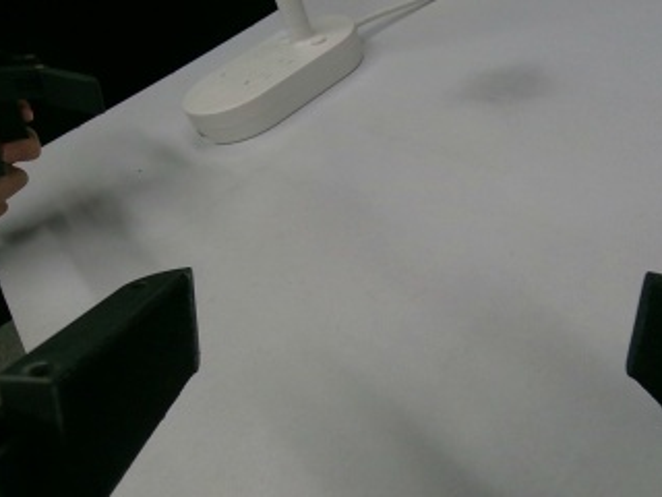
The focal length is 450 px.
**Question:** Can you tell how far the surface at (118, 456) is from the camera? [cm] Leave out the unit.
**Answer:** 7.2

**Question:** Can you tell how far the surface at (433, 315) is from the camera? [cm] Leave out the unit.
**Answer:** 20.3

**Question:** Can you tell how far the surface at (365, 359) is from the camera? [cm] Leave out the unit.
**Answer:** 20.0

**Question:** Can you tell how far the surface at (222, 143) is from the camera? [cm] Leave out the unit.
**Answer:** 39.2

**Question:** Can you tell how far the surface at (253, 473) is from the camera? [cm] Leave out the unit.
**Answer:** 18.3

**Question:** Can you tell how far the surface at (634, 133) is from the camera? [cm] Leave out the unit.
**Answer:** 23.5

